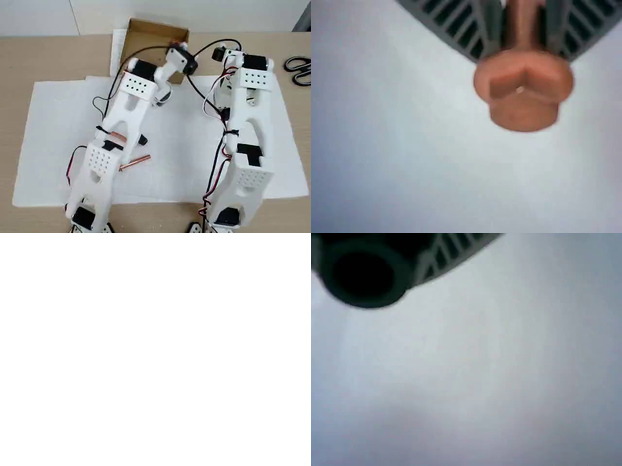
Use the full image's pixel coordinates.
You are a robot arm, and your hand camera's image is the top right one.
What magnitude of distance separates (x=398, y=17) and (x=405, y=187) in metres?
0.145

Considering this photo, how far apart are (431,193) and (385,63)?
12.1 cm

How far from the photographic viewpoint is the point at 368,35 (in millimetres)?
165

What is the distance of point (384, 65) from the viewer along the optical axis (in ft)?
0.563

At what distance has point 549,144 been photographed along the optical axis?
181 millimetres

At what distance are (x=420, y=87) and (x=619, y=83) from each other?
5.90 inches

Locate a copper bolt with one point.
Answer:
(523, 89)

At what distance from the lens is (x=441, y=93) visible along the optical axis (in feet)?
0.575

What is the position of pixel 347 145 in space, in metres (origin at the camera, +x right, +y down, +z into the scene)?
(-0.106, 0.026, 0.197)

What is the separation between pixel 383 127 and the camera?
188mm

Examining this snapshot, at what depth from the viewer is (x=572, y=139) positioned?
0.585 ft

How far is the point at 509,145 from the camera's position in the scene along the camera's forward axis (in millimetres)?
184

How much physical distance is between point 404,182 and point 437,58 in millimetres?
117

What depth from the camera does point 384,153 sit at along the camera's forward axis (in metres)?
0.196

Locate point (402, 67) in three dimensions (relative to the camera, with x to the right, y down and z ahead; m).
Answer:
(-0.049, -0.038, 0.171)
